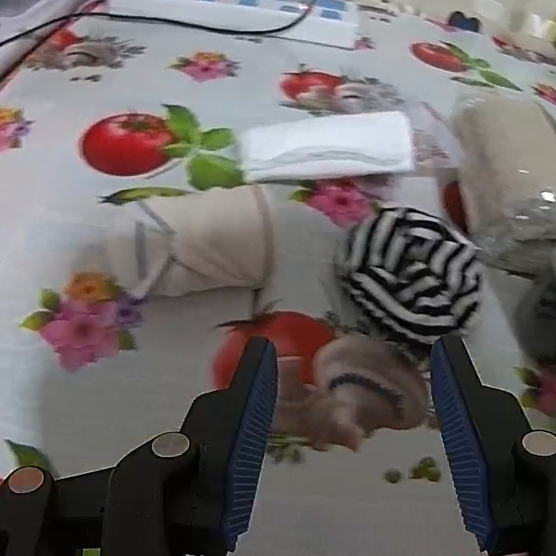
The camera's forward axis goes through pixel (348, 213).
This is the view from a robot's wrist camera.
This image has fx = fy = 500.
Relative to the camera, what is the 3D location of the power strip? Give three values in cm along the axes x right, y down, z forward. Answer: (-9.6, -20.8, 44.5)
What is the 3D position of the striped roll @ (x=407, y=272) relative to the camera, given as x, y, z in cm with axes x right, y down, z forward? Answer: (2.9, 2.5, 24.5)
